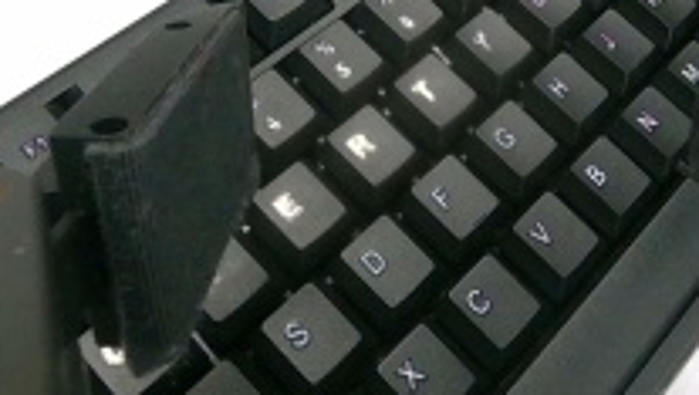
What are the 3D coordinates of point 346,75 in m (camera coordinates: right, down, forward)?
(0.000, -0.025, 0.150)

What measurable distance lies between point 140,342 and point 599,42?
0.392ft

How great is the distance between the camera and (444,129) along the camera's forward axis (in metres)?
0.148

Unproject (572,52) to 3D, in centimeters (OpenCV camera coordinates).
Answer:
(5.1, -3.3, 16.1)

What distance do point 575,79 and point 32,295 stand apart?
0.400 ft

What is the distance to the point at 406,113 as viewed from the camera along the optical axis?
151 millimetres

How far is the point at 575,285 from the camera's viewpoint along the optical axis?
14.4cm

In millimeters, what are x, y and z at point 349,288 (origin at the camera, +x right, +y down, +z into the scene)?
(0, 16, 137)

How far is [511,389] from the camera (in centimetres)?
13.2

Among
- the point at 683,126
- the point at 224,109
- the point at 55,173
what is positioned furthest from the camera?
the point at 683,126

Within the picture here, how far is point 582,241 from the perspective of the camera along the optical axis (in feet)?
0.468

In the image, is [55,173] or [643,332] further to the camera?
[643,332]

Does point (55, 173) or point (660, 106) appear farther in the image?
point (660, 106)

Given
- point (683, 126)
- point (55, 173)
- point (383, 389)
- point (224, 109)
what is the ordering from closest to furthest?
point (55, 173) → point (224, 109) → point (383, 389) → point (683, 126)

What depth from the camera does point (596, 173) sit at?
148mm

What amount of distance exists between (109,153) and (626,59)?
0.122m

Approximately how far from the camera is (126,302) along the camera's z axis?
84 millimetres

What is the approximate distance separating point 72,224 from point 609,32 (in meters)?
0.126

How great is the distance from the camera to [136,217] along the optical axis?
8.0cm

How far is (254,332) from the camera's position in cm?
13.4

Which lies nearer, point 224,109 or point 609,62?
point 224,109

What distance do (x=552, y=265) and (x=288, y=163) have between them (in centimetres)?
5.5
